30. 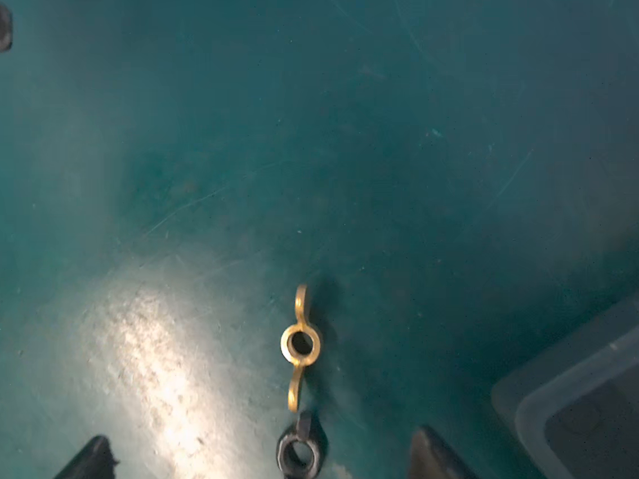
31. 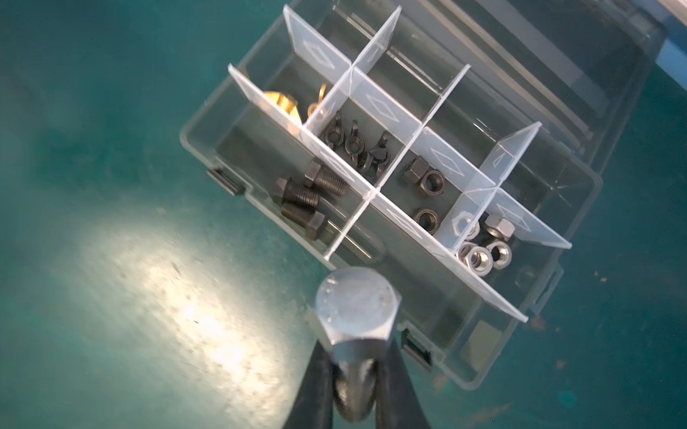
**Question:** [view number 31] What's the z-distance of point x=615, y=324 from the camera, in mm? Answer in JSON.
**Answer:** {"estimate_mm": 266}

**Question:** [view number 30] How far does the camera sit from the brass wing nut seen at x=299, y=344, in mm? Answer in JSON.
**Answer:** {"estimate_mm": 173}

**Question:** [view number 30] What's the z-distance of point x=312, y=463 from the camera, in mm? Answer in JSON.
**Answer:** {"estimate_mm": 165}

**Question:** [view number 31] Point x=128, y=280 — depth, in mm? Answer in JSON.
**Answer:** {"estimate_mm": 241}

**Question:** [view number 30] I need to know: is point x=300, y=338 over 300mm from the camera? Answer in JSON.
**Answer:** {"estimate": false}

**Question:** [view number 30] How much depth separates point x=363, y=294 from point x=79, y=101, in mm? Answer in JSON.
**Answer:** {"estimate_mm": 29}

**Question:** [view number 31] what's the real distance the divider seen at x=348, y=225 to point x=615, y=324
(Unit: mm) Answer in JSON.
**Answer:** {"estimate_mm": 284}

